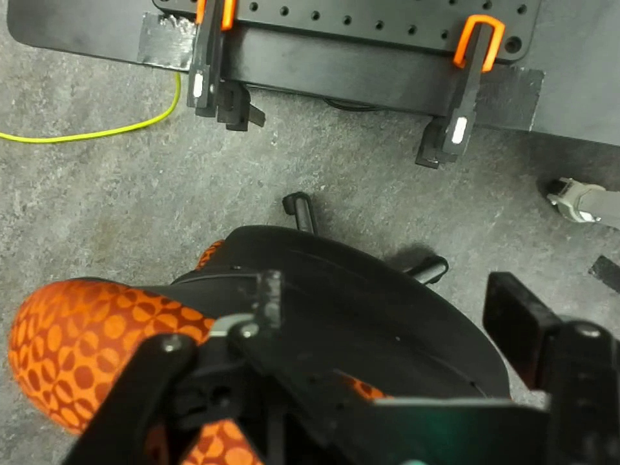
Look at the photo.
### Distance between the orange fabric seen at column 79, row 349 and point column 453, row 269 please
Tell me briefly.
Roughly 982 mm.

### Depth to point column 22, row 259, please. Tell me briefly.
1267 mm or so.

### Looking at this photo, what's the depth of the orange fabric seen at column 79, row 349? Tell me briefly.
245 mm or so.

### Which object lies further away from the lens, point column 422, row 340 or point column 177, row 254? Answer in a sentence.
That's point column 177, row 254.

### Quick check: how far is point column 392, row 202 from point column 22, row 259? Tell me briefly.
Around 997 mm, point to point.

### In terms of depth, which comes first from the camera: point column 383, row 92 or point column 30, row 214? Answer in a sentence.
Point column 383, row 92 is nearer.

